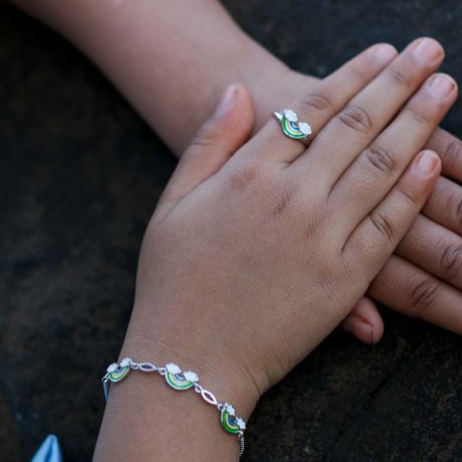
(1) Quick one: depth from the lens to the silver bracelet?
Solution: I'd estimate 39.2 cm.
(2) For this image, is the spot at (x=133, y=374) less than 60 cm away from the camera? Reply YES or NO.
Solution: YES.
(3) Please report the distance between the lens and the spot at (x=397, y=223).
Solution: Its depth is about 41.6 cm.
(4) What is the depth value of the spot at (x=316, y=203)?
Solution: Around 41.4 cm.
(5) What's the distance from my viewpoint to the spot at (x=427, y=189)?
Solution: 42.0 cm from the camera.
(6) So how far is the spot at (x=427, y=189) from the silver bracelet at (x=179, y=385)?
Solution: Roughly 11.3 cm in a straight line.
